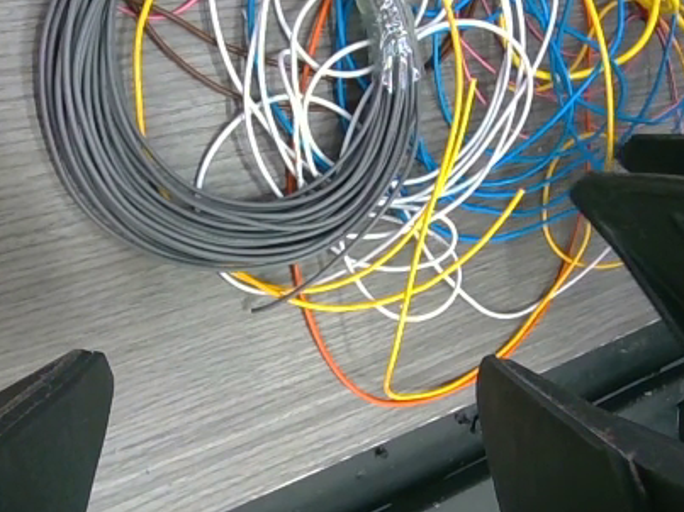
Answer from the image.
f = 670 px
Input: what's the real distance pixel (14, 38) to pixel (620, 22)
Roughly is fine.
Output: 23 cm.
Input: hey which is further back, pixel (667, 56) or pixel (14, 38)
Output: Pixel (667, 56).
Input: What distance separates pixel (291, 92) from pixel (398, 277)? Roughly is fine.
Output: 9 cm.
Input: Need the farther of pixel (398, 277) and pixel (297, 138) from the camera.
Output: Pixel (398, 277).
